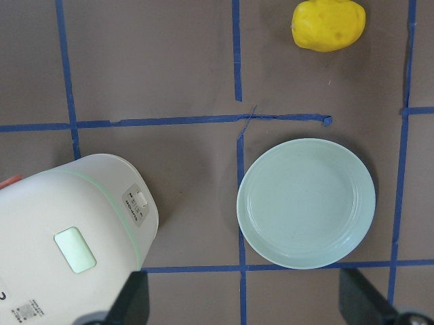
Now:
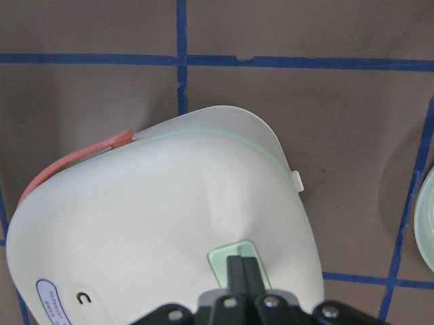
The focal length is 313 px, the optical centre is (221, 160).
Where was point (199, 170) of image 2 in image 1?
[46, 192]
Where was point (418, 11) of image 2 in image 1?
[216, 86]
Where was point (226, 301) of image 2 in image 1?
on the gripper
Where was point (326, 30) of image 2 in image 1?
[163, 101]
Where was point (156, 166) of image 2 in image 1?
[24, 192]
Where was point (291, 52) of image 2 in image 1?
[144, 115]
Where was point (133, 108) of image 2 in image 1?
[42, 160]
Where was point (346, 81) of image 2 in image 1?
[182, 131]
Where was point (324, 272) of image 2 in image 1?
[195, 266]
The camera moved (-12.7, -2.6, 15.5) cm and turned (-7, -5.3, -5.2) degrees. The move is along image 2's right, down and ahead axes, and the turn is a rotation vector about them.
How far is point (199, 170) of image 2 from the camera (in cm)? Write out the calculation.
Match in image 1: (46, 192)
Lens distortion: small
With the camera's turn undone = (46, 192) rotated by (7, 5.3, 5.2) degrees = (82, 139)
Shift in x = 82 - 199 = -117 px
Pixels from centre = 82 - 221 = -139 px
Depth = (focal length * move right - pixels from centre * move ahead) / shift = (313 * (-12.7) - (-139) * 15.5) / (-117) = (-3975.1 - (-2154.5)) / (-117) = -1820.6 / (-117) = 15.6 cm
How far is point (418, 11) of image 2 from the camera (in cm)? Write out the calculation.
Match in image 1: (216, 86)
Lens distortion: small
With the camera's turn undone = (216, 86) rotated by (7, 5.3, 5.2) degrees = (254, 45)
Shift in x = 254 - 418 = -164 px
Pixels from centre = 254 - 221 = 33 px
Depth = (focal length * move right - pixels from centre * move ahead) / shift = (313 * (-12.7) - 33 * 15.5) / (-164) = (-3975.1 - 511.5) / (-164) = -4486.6 / (-164) = 27.4 cm
